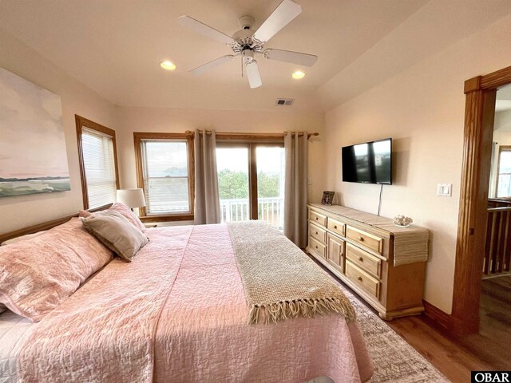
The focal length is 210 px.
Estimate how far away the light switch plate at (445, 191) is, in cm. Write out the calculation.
Edges: (437, 190), (452, 190)
Physical span ≈ 14.0 cm
Span in the image = 452 − 437 = 15 px
Depth = focal length × physical span / span in the image = 210 × 14.0 / 15 = 196.0 cm
